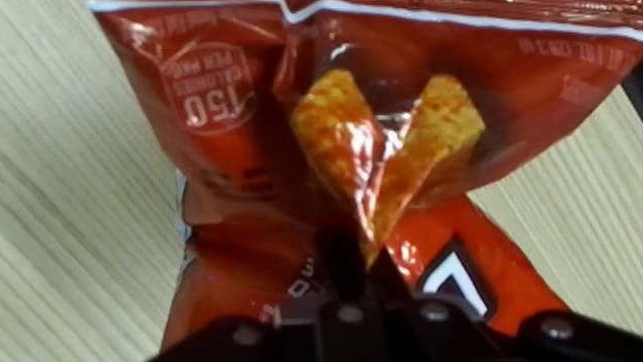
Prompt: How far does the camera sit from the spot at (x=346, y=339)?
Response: 115 millimetres

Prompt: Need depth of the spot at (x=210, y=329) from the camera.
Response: 120 millimetres

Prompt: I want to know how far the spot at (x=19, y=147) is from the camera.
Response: 275 millimetres

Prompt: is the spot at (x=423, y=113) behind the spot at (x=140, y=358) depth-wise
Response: No

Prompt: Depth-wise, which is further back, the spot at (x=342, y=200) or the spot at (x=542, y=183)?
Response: The spot at (x=542, y=183)

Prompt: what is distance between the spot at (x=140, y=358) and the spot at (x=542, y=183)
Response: 233 millimetres

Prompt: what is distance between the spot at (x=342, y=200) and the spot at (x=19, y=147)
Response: 176 millimetres

